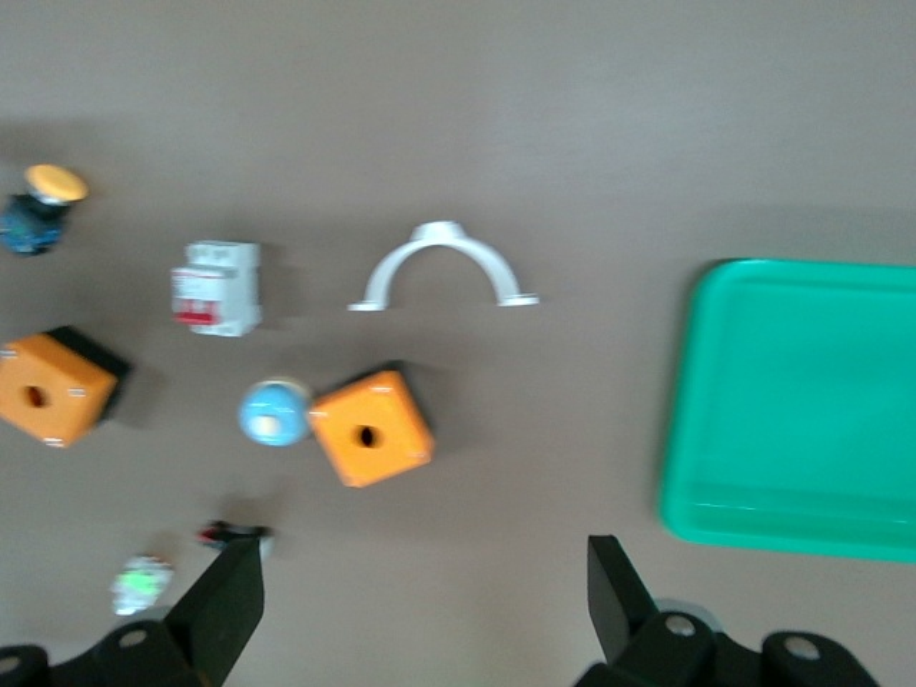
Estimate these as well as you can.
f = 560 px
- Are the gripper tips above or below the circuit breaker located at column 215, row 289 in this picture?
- below
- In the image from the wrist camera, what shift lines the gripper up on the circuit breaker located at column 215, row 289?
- left: 0.180 m; up: 0.072 m
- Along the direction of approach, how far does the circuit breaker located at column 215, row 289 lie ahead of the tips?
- approx. 0.282 m
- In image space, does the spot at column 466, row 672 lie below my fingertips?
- yes
